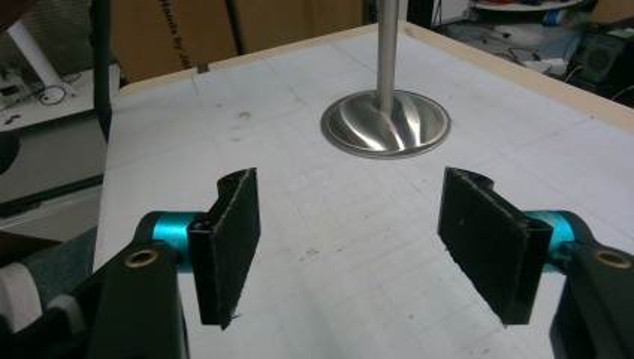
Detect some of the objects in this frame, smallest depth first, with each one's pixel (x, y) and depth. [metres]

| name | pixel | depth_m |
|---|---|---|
| silver metal stand | [383, 121] | 0.359 |
| black electronic device | [601, 63] | 1.293 |
| brown cardboard box | [150, 39] | 1.608 |

